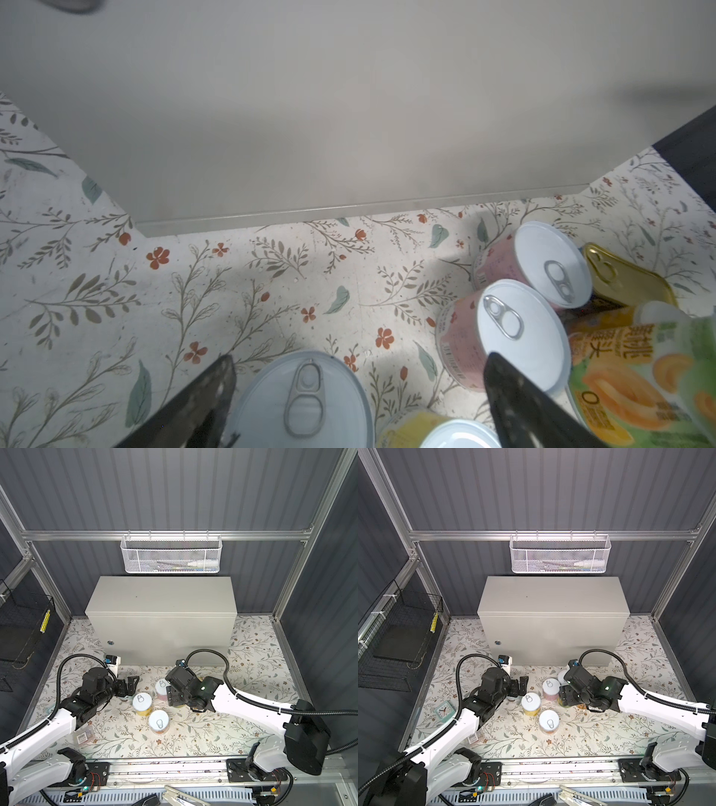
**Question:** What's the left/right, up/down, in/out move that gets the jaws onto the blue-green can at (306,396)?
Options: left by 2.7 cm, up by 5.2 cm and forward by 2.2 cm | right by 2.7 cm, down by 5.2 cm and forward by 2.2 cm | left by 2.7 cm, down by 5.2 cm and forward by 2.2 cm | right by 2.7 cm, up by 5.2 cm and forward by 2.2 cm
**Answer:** left by 2.7 cm, down by 5.2 cm and forward by 2.2 cm

